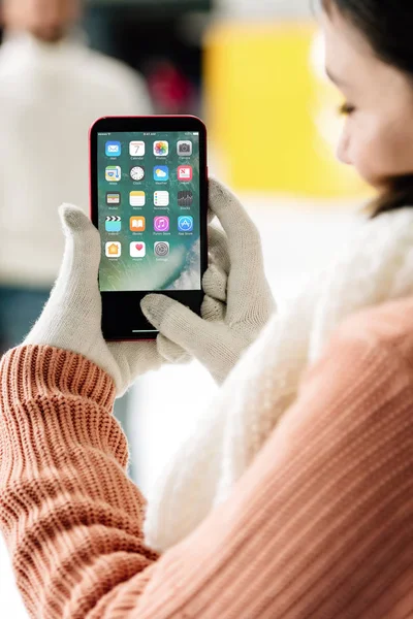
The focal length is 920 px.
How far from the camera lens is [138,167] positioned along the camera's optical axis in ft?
2.82

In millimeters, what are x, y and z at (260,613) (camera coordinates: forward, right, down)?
(487, 29, 160)

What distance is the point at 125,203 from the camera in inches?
33.9

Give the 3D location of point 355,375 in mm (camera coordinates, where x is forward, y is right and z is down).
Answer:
(473, 76, 34)

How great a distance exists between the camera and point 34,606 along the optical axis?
58 cm

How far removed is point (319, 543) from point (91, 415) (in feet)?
0.88

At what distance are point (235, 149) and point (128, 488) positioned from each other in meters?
3.90

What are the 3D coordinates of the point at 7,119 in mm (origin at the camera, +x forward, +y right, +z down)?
(2227, -479, -459)

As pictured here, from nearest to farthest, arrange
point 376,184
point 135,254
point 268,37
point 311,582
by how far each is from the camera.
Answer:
point 311,582 → point 376,184 → point 135,254 → point 268,37

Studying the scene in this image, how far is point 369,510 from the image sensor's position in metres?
0.47

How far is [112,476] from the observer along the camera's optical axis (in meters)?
0.64

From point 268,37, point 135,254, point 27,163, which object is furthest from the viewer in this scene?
point 268,37

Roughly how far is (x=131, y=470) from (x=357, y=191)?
95.4 inches

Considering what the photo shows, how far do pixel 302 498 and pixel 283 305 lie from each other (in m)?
0.14

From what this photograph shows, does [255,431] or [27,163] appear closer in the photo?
[255,431]

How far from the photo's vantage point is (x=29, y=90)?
226cm

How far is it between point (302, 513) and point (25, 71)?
2000mm

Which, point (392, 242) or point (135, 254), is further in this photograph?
point (135, 254)

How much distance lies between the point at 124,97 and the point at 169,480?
187cm

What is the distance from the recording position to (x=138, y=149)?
0.86 meters

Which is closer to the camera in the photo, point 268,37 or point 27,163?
point 27,163

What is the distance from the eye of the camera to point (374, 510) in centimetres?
47

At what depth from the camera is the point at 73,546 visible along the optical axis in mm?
575
